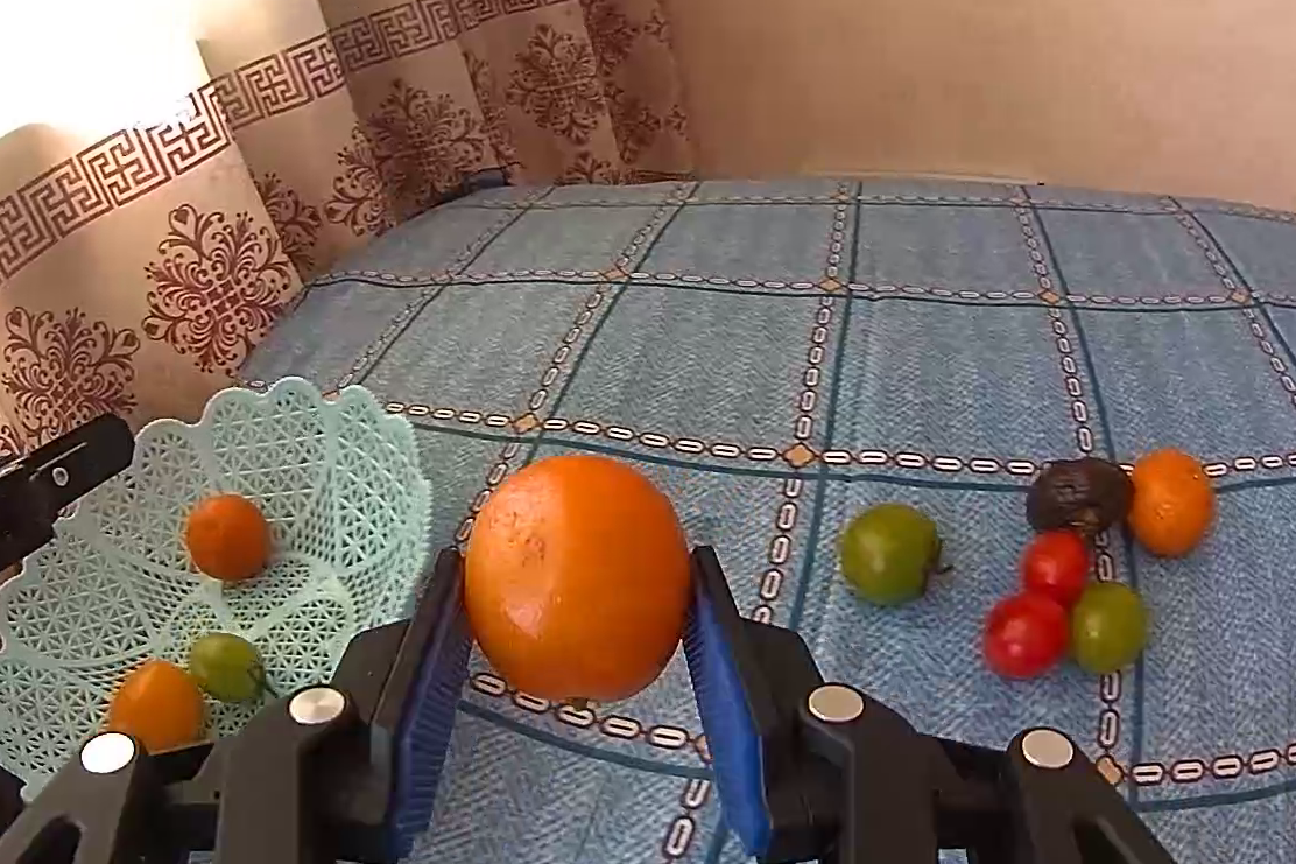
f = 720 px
Question: From which side should air be blown at the small green fruit at (223, 661) to move it toward the photo's middle, right or left? Return JSON.
Answer: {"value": "left"}

Question: If you number the objects in this photo along a horizontal line so that the orange at (579, 587) gets a larger number than the green tomato at (1110, 613), do you start counting from the right or left? Return JSON.
Answer: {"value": "right"}

Question: Is the pixel column number of the green tomato at (1110, 613) lower than that of the image's centre column? Return JSON.
Answer: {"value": "no"}

